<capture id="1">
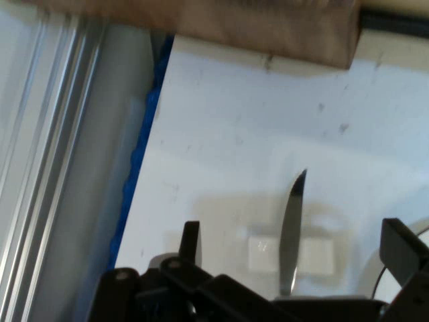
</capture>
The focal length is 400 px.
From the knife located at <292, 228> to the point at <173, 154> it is 14cm.
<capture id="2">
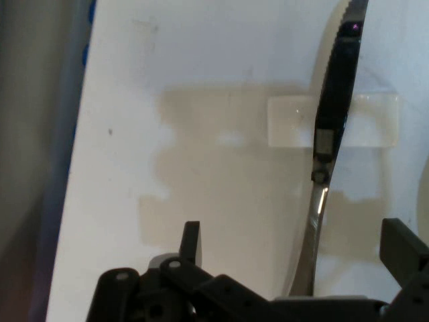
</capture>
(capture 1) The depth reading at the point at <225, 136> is 40cm.
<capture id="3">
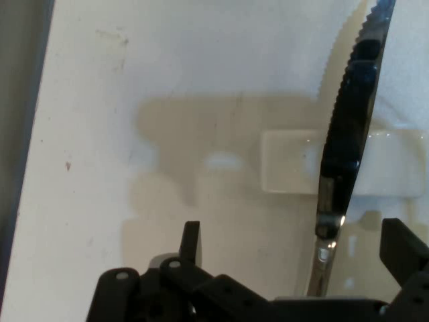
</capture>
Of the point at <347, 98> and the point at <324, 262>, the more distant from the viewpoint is the point at <324, 262>.
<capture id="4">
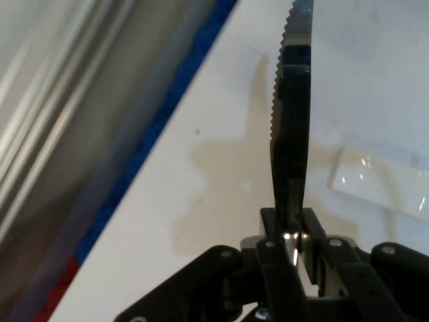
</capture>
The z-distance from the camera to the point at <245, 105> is 32cm.
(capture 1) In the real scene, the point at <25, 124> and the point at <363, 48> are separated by 36cm, point to point.
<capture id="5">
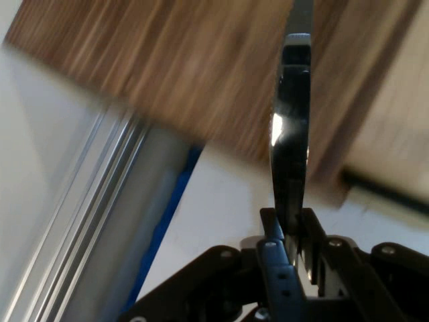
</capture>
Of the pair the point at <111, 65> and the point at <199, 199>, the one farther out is the point at <199, 199>.
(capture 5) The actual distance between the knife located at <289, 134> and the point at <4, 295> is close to 54cm.
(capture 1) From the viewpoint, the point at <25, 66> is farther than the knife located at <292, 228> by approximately 11cm.
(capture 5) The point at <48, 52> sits 45cm from the camera.
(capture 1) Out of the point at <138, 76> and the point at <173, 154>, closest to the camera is the point at <173, 154>.
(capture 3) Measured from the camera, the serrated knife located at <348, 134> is 18cm away.
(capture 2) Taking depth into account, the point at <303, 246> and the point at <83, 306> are 18cm apart.
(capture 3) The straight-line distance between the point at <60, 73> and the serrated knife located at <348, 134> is 16cm.
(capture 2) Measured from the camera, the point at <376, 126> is 24cm away.
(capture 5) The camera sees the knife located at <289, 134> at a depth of 15cm.
